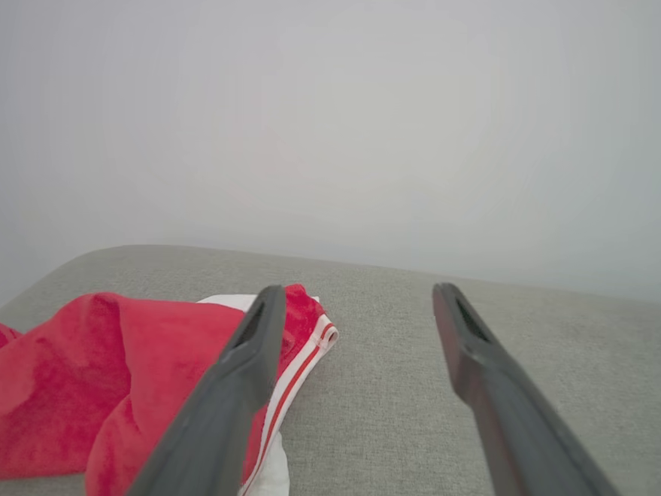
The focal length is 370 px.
Quick one: depth of the garment near (x=71, y=389)? Round it. -> 0.23 m
In terms of distance to the camera, which is greater: pixel (x=467, y=31) or pixel (x=613, y=409)? -> pixel (x=467, y=31)
Let me know the depth of pixel (x=244, y=364). Round it. -> 0.08 m
Checking: how far is pixel (x=308, y=164) from my camera right now? Round it. -> 0.56 m
How much distance separates the camera from pixel (x=587, y=68)? Round it. -> 0.48 m
